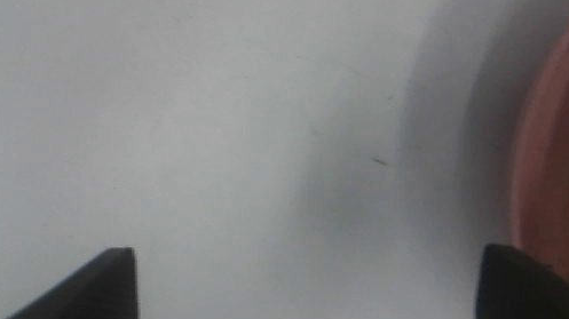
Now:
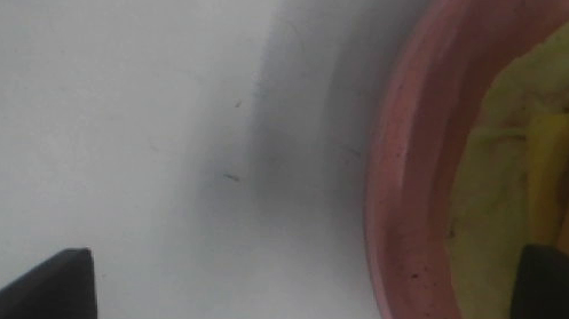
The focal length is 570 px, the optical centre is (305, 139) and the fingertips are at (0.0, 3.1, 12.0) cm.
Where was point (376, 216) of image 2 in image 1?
[516, 206]
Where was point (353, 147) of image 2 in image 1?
[492, 141]
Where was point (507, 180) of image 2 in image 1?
out of view
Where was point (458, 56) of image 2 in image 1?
out of view
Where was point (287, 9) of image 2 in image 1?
[441, 15]
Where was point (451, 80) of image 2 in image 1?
out of view
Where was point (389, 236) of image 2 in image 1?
[527, 226]
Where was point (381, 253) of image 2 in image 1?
[520, 243]
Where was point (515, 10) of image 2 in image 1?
out of view
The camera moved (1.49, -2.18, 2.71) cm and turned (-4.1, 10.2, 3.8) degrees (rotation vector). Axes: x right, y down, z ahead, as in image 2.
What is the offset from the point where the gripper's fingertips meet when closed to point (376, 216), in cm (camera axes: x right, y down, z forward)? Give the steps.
Same point in image 1: (516, 206)
Lens distortion: small
With the camera's turn undone = (516, 206) rotated by (4.1, -10.2, -3.8) degrees = (408, 153)
Parallax in y = 153 − 216 = -63 px
Pixels from centre = 153 − 139 = 14 px
Depth = (focal length × move down − pixels from centre × move ahead) ÷ parallax = (570 × (-2.18) − 14 × 2.71) ÷ (-63) = (-1242.6 − 37.94) ÷ (-63) = -1280.54 ÷ (-63) = 20.3 cm
Right of the camera = (x − centre x) × depth ÷ focal length = (376 − 305) × 20.3 ÷ 570 = 2.5 cm
Down from the camera = (y − centre y) × depth ÷ focal length = (216 − 139) × 20.3 ÷ 570 = 2.7 cm
Offset = (right, down, depth) − fingertips = (2.5, 2.7, 20.3) − (0.0, 3.1, 12.0) = (2.5, -0.4, 8.3) cm
Between the fingers? no
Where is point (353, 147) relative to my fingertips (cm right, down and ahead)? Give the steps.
Same point in image 1: (492, 141)
Lens distortion: small
With the camera's turn undone = (492, 141) rotated by (4.1, -10.2, -3.8) degrees = (384, 92)
Parallax in y = 92 − 147 = -55 px
Pixels from centre = 92 − 139 = -47 px
Depth = (focal length × move down − pixels from centre × move ahead) ÷ parallax = (570 × (-2.18) − (-47) × 2.71) ÷ (-55) = (-1242.6 − (-127.37)) ÷ (-55) = -1115.23 ÷ (-55) = 20.3 cm
Right of the camera = (x − centre x) × depth ÷ focal length = (353 − 305) × 20.3 ÷ 570 = 1.7 cm
Down from the camera = (y − centre y) × depth ÷ focal length = (147 − 139) × 20.3 ÷ 570 = 0.3 cm
Offset = (right, down, depth) − fingertips = (1.7, 0.3, 20.3) − (0.0, 3.1, 12.0) = (1.7, -2.8, 8.3) cm
Between the fingers? no
